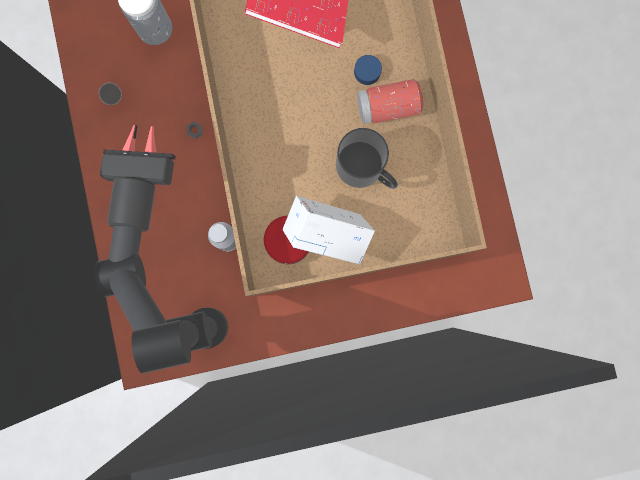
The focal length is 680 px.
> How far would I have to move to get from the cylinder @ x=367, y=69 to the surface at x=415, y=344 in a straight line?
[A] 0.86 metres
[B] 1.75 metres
[A] 0.86 metres
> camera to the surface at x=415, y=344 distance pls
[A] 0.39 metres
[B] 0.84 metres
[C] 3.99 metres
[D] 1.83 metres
[D] 1.83 metres
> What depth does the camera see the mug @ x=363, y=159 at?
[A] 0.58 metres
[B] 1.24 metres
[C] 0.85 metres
[B] 1.24 metres
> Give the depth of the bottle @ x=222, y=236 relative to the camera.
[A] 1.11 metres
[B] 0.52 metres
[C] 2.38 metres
[A] 1.11 metres
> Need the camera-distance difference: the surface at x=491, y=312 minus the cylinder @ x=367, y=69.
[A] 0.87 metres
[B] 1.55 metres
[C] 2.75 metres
[A] 0.87 metres
